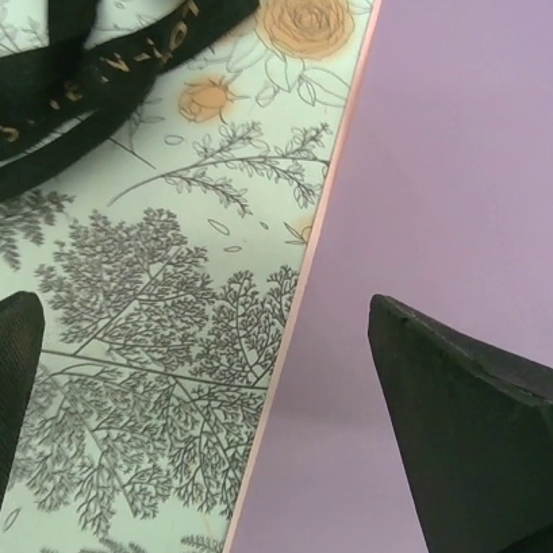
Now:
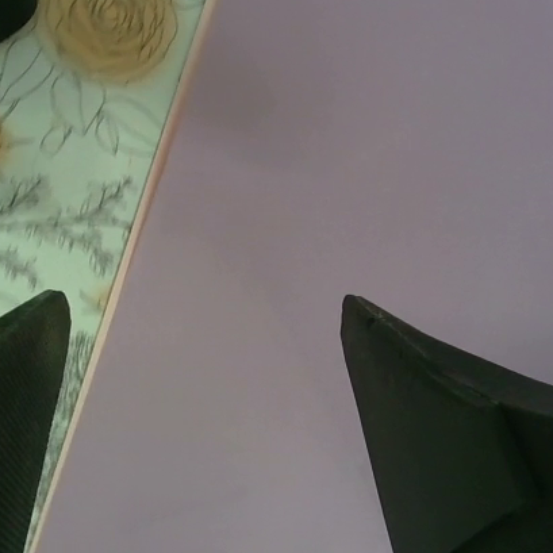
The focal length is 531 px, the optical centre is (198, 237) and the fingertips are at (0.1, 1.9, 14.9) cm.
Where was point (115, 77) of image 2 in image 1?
[311, 55]
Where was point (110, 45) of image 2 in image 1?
[307, 36]
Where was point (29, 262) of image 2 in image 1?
[241, 192]
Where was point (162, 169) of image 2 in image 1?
[352, 116]
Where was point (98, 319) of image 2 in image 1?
[301, 249]
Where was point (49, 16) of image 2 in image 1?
[265, 21]
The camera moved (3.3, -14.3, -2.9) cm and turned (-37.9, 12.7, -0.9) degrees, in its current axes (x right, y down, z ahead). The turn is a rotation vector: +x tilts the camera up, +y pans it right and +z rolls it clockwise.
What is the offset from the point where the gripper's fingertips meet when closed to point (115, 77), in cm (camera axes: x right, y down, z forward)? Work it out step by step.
Match in image 1: (311, 55)
Lens distortion: small
Without the rotation = (311, 55) rotated by (37.9, -12.7, 0.9) degrees = (231, -550)
Disparity in y = -550 − 77 = -627 px
Pixels from centre = -550 − 237 = -787 px
Depth = (focal length × move down − pixels from centre × move ahead) / disparity = (531 × (-14.3) − (-787) × (-2.9)) / (-627) = (-7593.3 − 2282.3) / (-627) = -9875.6 / (-627) = 15.8 cm
Right of the camera = (x − centre x) × depth / focal length = (115 − 198) × 15.8 / 531 = -2.5 cm
Down from the camera = (y − centre y) × depth / focal length = (77 − 237) × 15.8 / 531 = -4.8 cm
From the fingertips = (right, down, depth) − fingertips = (-2.5, -4.8, 15.8) − (0.1, 1.9, 14.9) = (-2.6, -6.7, 0.9) cm
Is that point where the fingertips would close? no
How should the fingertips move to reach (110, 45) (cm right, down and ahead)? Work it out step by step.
Match in image 1: (307, 36)
Lens distortion: small
Without the rotation = (307, 36) rotated by (37.9, -12.7, 0.9) degrees = (229, -607)
Disparity in y = -607 − 45 = -652 px
Pixels from centre = -607 − 237 = -844 px
Depth = (focal length × move down − pixels from centre × move ahead) / disparity = (531 × (-14.3) − (-844) × (-2.9)) / (-652) = (-7593.3 − 2447.6) / (-652) = -10040.9 / (-652) = 15.4 cm
Right of the camera = (x − centre x) × depth / focal length = (110 − 198) × 15.4 / 531 = -2.6 cm
Down from the camera = (y − centre y) × depth / focal length = (45 − 237) × 15.4 / 531 = -5.6 cm
From the fingertips = (right, down, depth) − fingertips = (-2.6, -5.6, 15.4) − (0.1, 1.9, 14.9) = (-2.7, -7.5, 0.5) cm
Is that point where the fingertips would close? no
